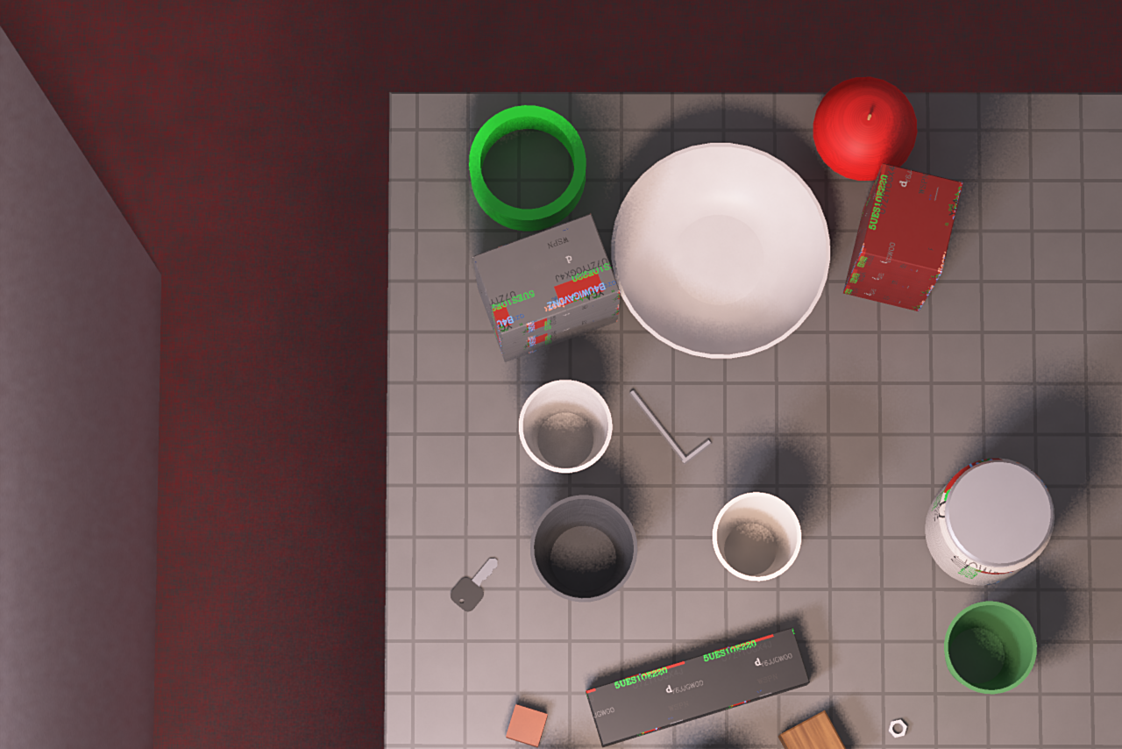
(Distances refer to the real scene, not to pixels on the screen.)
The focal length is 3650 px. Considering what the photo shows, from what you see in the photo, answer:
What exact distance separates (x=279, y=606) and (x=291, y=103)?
0.543 metres

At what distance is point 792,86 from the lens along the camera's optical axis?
3.941 meters

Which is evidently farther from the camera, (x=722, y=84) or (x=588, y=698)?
(x=722, y=84)

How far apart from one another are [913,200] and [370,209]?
48.90 inches

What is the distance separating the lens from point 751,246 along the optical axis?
2.958 metres

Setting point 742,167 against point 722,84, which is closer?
point 742,167

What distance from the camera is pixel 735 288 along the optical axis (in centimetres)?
295.3

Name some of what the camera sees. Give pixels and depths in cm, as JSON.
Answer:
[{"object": "cube", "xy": [527, 725], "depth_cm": 288.0}, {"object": "box", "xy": [903, 237], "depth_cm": 277.1}]

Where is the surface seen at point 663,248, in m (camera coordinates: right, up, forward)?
(0.083, 0.102, 2.956)

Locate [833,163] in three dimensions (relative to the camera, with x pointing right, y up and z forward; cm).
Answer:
(21.8, 16.9, 292.2)

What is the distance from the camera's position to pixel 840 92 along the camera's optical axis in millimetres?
2914

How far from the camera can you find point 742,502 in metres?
2.841

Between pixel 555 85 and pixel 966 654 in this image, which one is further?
pixel 555 85

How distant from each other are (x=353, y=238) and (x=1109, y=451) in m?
1.202

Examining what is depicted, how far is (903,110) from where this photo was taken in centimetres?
290.9

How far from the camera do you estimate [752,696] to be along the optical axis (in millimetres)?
2872

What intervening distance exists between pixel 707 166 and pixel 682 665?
403 mm

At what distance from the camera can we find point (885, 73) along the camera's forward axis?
394.3cm
